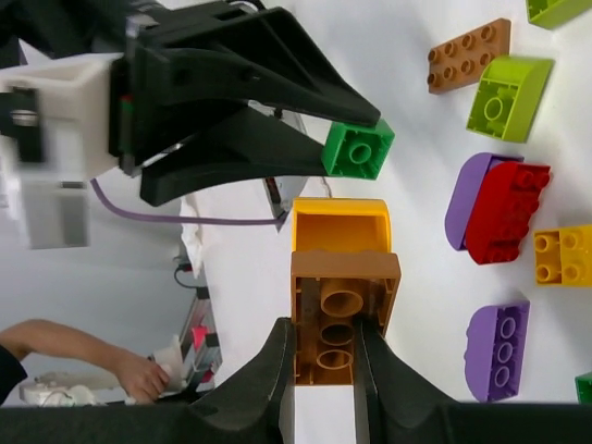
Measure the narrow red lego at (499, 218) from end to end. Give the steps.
True size: about 6.2 cm
Opposite edges: (481, 264), (523, 163)
Apparent size = sqrt((523 - 481)^2 + (264 - 163)^2) = 109 px
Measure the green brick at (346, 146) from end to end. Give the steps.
True size: about 3.7 cm
Opposite edges: (324, 145), (387, 150)
Apparent size = sqrt((387 - 324)^2 + (150 - 145)^2) = 63 px
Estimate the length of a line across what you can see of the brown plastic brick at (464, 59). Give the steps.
True size: about 6.3 cm
Opposite edges: (428, 76), (510, 40)
Apparent size = sqrt((510 - 428)^2 + (76 - 40)^2) = 90 px
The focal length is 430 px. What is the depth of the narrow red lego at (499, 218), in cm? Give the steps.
Depth = focal length * true size / apparent size = 430 * 6.2 / 109 = 24.5 cm
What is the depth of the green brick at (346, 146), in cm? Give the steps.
Depth = focal length * true size / apparent size = 430 * 3.7 / 63 = 25.3 cm
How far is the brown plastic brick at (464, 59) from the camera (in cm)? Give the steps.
Depth = focal length * true size / apparent size = 430 * 6.3 / 90 = 30.1 cm
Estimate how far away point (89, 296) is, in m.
1.427
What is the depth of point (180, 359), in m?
1.106
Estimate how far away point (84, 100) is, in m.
0.170
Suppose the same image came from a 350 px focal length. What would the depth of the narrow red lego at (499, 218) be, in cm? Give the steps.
Depth = focal length * true size / apparent size = 350 * 6.2 / 109 = 19.9 cm
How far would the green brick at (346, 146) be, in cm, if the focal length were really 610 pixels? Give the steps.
Depth = focal length * true size / apparent size = 610 * 3.7 / 63 = 35.8 cm
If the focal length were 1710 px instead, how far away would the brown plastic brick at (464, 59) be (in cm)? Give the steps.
Depth = focal length * true size / apparent size = 1710 * 6.3 / 90 = 119.7 cm
